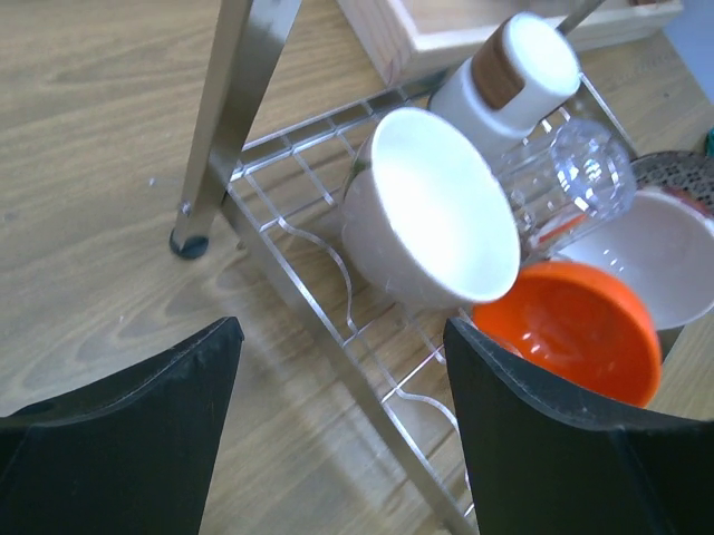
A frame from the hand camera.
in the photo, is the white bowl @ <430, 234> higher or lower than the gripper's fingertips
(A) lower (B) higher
B

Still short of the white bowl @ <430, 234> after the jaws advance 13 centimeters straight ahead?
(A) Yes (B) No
B

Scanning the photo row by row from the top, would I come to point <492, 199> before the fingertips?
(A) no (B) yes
B

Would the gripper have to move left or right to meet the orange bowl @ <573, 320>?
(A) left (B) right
B

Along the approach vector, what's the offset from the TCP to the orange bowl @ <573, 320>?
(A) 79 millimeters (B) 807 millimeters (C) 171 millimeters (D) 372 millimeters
A

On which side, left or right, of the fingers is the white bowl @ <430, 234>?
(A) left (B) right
B

